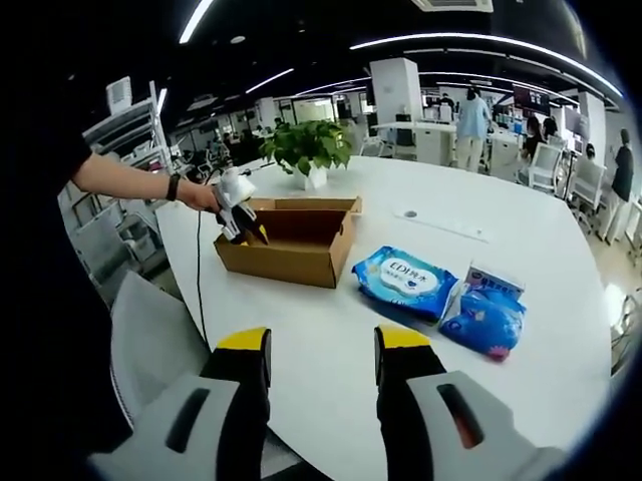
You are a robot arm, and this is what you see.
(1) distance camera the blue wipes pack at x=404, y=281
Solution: 33.5 cm
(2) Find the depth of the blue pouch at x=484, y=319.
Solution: 21.6 cm
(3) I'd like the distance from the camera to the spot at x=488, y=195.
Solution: 60.5 cm
